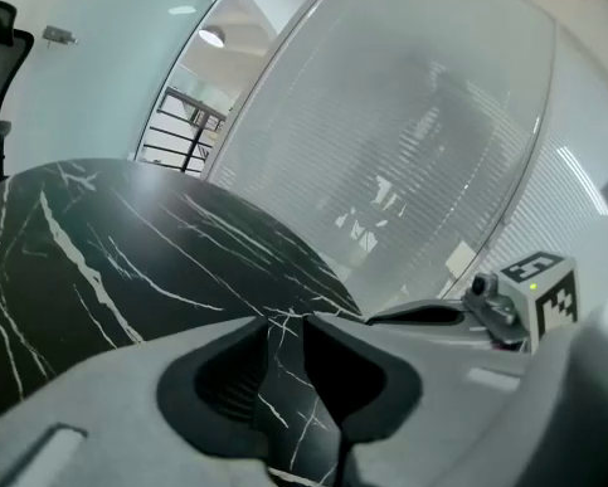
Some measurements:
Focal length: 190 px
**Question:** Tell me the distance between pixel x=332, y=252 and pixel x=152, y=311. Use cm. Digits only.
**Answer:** 60.2

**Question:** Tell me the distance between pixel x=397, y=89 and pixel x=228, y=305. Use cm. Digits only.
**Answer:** 84.1

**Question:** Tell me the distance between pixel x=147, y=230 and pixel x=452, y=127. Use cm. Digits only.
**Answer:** 90.9

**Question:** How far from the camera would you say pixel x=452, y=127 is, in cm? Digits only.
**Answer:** 50.7

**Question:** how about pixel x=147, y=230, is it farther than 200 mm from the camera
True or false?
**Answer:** true

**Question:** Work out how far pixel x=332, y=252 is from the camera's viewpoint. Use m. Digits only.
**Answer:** 0.708

